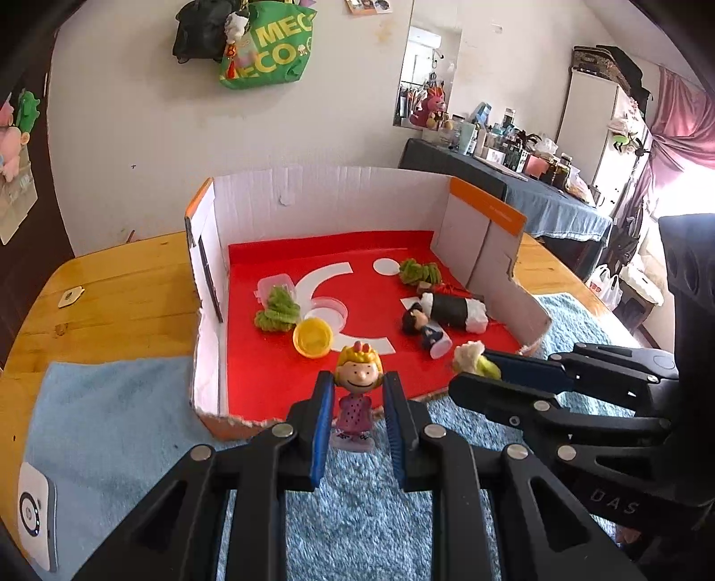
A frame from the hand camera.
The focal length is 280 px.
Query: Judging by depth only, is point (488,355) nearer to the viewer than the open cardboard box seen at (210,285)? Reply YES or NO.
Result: YES
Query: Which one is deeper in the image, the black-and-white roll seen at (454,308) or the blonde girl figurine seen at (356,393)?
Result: That would be the black-and-white roll.
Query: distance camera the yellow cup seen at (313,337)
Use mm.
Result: It's roughly 208 millimetres from the lens.
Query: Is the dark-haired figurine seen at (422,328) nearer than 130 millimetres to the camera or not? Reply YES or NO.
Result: NO
